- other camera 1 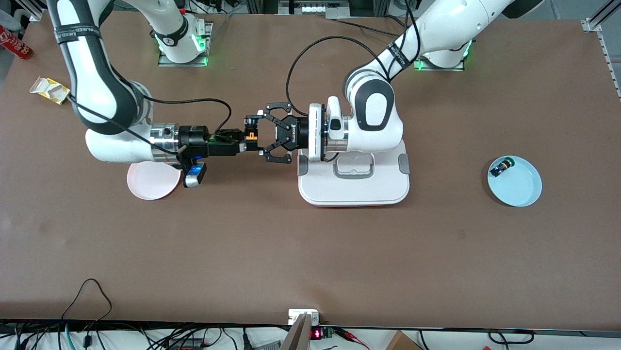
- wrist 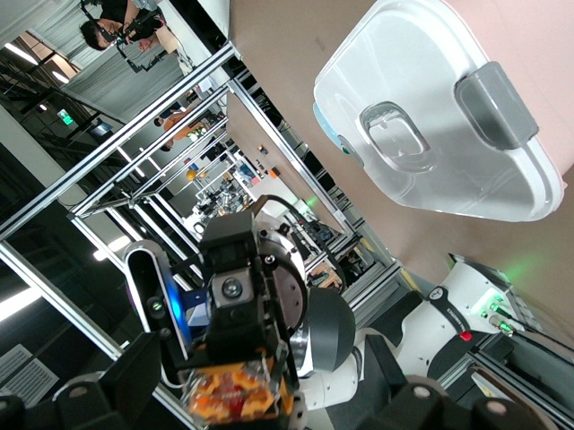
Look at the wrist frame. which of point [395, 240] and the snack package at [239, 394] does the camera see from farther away point [395, 240]
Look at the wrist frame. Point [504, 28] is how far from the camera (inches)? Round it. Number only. 10
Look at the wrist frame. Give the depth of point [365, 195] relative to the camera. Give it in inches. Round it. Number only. 50
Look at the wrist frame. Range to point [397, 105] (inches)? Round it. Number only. 14
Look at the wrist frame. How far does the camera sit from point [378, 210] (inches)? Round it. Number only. 49
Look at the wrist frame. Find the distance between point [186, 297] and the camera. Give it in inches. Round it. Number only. 10
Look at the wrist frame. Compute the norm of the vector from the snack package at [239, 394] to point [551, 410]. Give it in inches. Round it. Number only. 65
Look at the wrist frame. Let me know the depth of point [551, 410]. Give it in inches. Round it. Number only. 51
